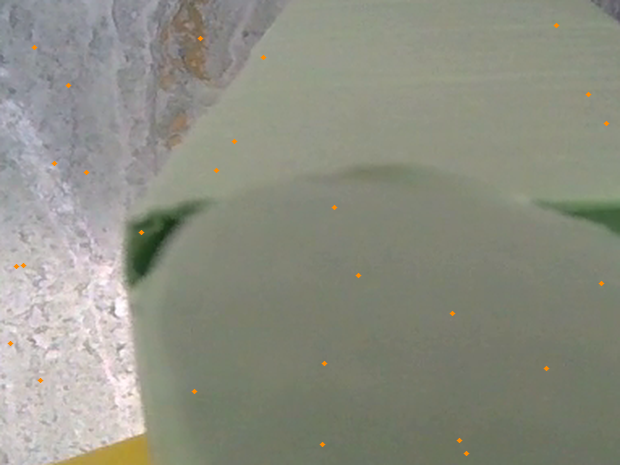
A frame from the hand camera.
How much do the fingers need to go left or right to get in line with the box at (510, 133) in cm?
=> Right: 1.0 cm
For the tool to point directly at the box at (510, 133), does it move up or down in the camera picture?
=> Up
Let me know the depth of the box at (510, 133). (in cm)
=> Around 6.1 cm
